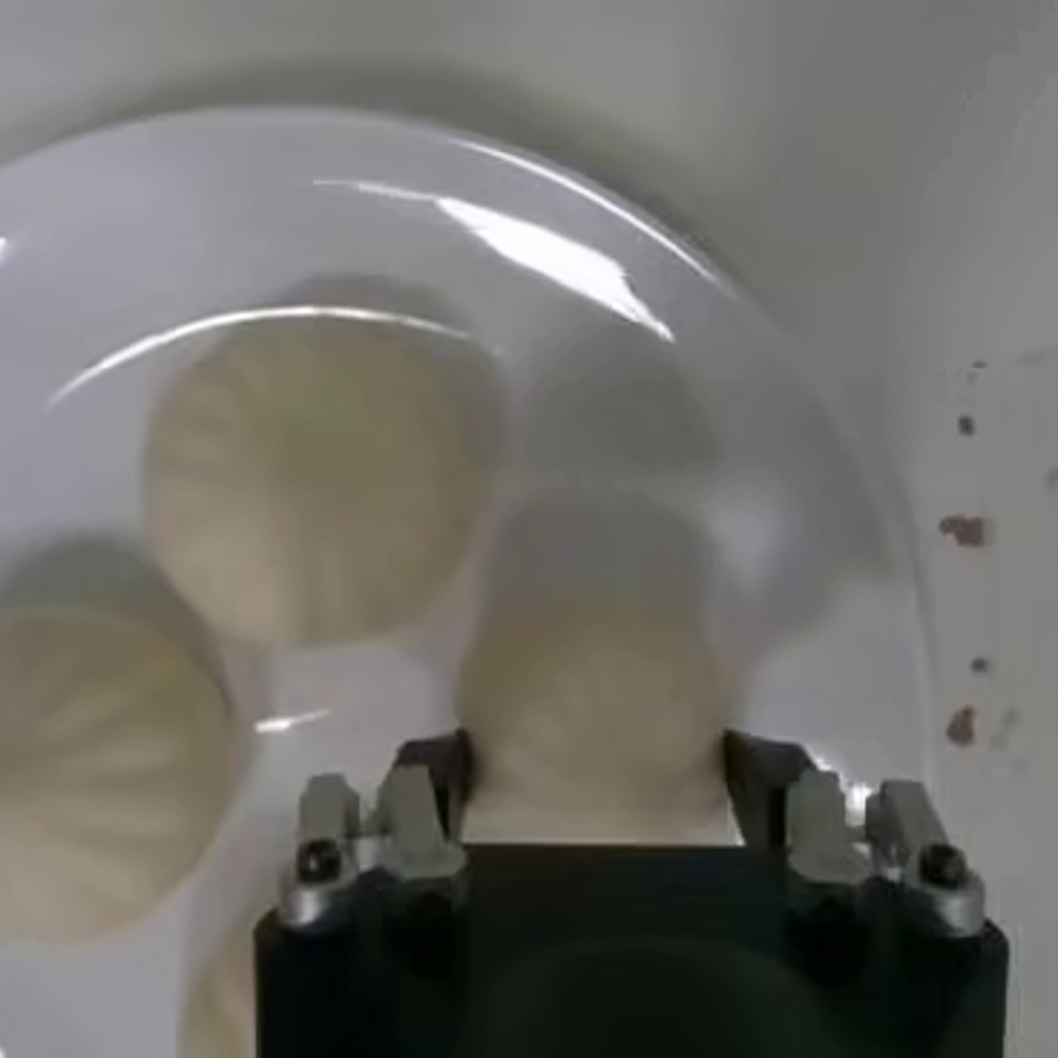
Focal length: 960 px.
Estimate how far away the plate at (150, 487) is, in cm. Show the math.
Actual span ≈ 17.8 cm
Endpoints: (28, 158), (283, 843)
Span in the image = √((283 - 28)² + (843 - 158)²) = 731 px
Distance from the camera = focal length × actual span / span in the image = 960 × 17.8 / 731 = 23.4 cm
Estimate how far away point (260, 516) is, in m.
0.218
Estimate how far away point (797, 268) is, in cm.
25.8
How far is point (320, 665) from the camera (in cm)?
24.7
